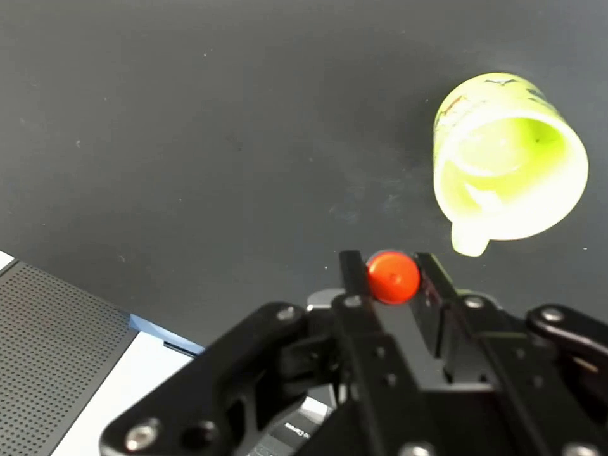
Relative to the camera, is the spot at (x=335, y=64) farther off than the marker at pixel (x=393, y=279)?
Yes

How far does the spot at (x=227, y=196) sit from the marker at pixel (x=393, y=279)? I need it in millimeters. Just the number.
327

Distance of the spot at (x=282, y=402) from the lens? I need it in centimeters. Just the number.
12.0

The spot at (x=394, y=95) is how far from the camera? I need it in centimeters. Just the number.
37.1

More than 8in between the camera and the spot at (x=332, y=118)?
Yes

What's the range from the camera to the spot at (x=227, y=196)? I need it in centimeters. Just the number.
45.9

